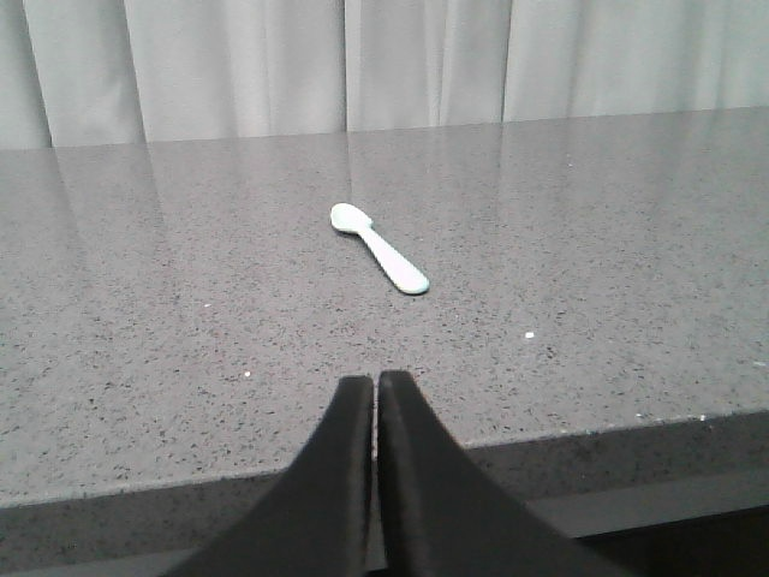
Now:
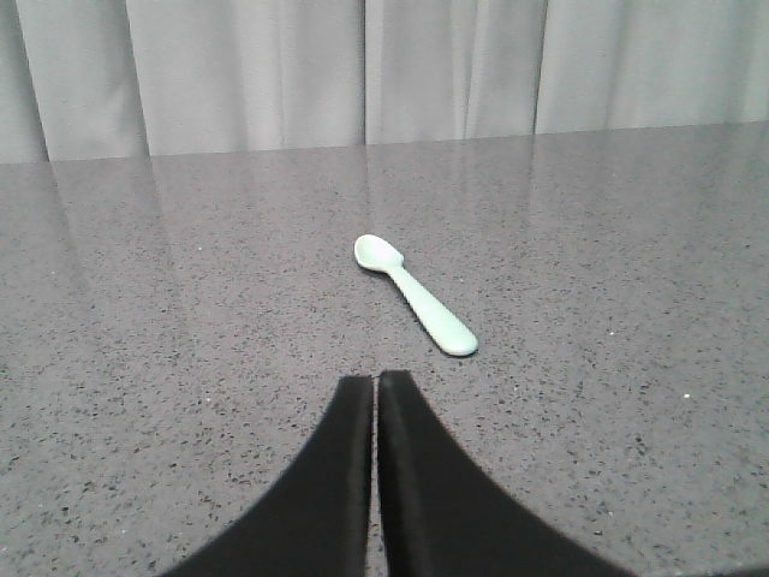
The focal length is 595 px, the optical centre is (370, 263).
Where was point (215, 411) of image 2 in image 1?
[210, 335]
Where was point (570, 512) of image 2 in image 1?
[487, 395]
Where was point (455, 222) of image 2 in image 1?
[422, 195]
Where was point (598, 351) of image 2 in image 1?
[528, 289]
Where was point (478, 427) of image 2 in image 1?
[423, 342]
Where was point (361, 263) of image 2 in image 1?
[336, 227]
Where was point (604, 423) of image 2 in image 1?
[524, 338]
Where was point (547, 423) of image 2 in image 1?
[478, 339]
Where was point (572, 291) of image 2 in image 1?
[515, 247]
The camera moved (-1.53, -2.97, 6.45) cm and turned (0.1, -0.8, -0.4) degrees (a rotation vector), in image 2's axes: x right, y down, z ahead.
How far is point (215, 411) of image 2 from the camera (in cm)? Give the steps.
Same point in image 1: (210, 335)
Lens distortion: small
Without the rotation = (210, 335) rotated by (-0.1, 0.8, 0.4) degrees = (218, 335)
Parallax in y = 335 − 411 = -76 px
Pixels from centre = 335 − 263 = 72 px
Depth = (focal length × move down − pixels from centre × move ahead) ÷ parallax = (595 × (-2.97) − 72 × 6.45) ÷ (-76) = (-1767.15 − 464.4) ÷ (-76) = -2231.55 ÷ (-76) = 29.4 cm
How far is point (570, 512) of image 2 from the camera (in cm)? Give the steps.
Same point in image 1: (487, 395)
Lens distortion: small
Without the rotation = (487, 395) rotated by (-0.1, 0.8, 0.4) degrees = (495, 397)
Parallax in y = 397 − 512 = -115 px
Pixels from centre = 397 − 263 = 134 px
Depth = (focal length × move down − pixels from centre × move ahead) ÷ parallax = (595 × (-2.97) − 134 × 6.45) ÷ (-115) = (-1767.15 − 864.3) ÷ (-115) = -2631.45 ÷ (-115) = 22.9 cm
